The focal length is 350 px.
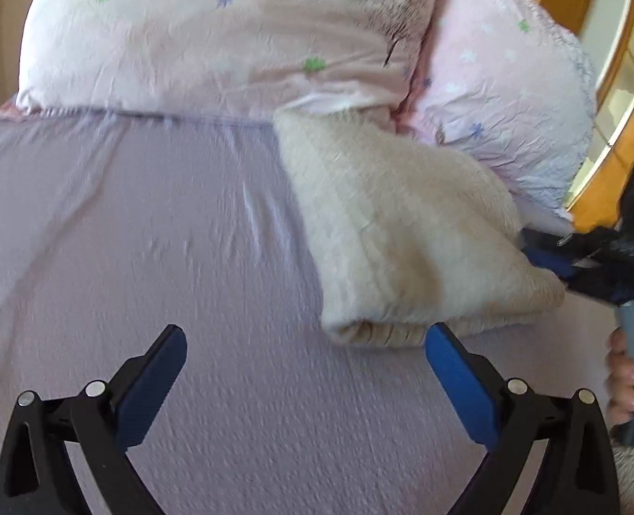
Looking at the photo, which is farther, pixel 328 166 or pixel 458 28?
pixel 458 28

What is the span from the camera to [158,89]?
227 millimetres

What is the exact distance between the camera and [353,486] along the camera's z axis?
0.107m

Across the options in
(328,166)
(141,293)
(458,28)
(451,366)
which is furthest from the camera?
(458,28)

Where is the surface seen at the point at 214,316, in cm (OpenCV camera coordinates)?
(-4.9, 2.8, 14.4)

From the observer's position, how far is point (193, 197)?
194mm

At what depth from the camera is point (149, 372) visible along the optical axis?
0.075 meters

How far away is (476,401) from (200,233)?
0.528 ft

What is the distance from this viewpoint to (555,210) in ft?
1.493

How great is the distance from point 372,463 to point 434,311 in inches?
3.06

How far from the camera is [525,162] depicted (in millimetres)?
368

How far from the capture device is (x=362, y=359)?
0.151 meters

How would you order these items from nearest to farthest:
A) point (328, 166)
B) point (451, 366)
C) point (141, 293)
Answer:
point (451, 366), point (141, 293), point (328, 166)

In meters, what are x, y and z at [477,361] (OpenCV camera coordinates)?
(0.046, 0.030, 0.079)

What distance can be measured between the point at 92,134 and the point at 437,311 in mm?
298

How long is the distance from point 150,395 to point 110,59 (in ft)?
0.930

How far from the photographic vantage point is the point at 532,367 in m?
0.183

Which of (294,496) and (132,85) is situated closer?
(294,496)

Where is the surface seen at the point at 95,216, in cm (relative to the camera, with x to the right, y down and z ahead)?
(-13.7, -2.5, 16.0)

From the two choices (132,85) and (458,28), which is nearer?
(132,85)

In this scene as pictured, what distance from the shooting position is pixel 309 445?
0.116 meters

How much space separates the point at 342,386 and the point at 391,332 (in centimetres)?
3.6

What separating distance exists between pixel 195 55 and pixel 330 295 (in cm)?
23.1
